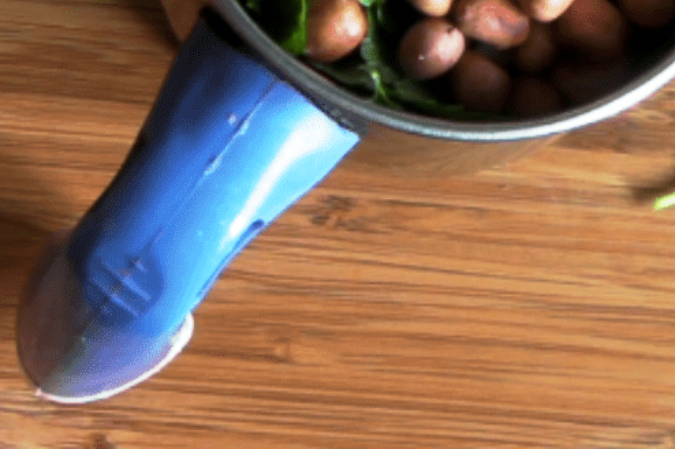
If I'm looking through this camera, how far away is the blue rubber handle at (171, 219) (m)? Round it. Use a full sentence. The z-distance from the camera to the blue rubber handle at (171, 219) is 0.34 m.
